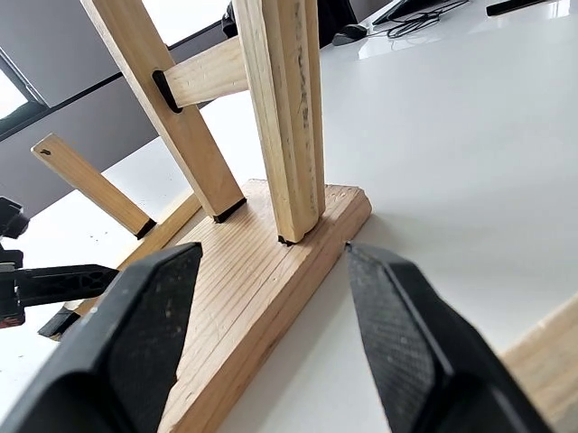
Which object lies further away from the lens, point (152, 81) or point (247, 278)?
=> point (152, 81)
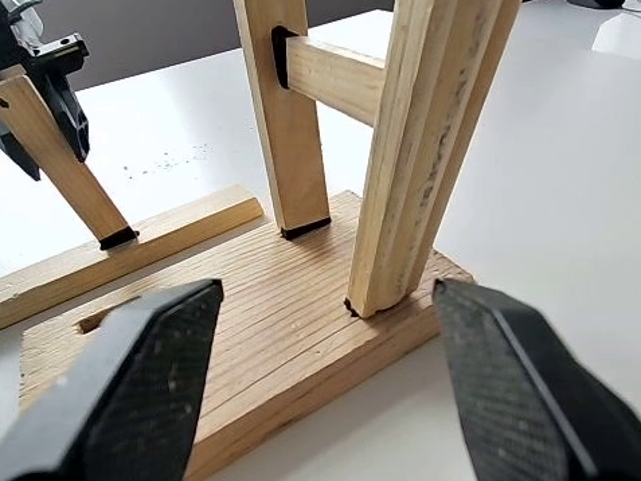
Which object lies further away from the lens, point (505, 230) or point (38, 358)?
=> point (505, 230)
